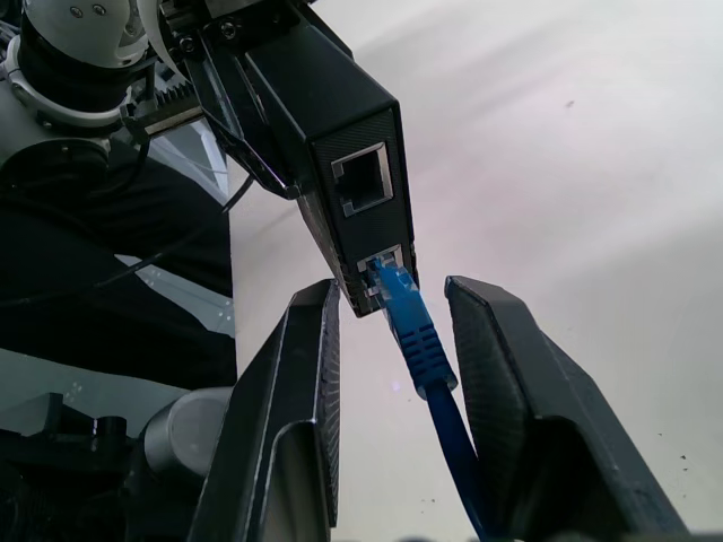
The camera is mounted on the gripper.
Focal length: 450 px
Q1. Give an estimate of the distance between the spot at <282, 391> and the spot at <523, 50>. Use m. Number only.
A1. 0.30

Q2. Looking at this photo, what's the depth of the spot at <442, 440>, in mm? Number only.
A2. 76

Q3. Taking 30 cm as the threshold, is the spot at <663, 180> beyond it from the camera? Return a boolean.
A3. False

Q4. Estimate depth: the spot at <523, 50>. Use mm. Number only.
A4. 291

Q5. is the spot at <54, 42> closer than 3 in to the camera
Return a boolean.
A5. False

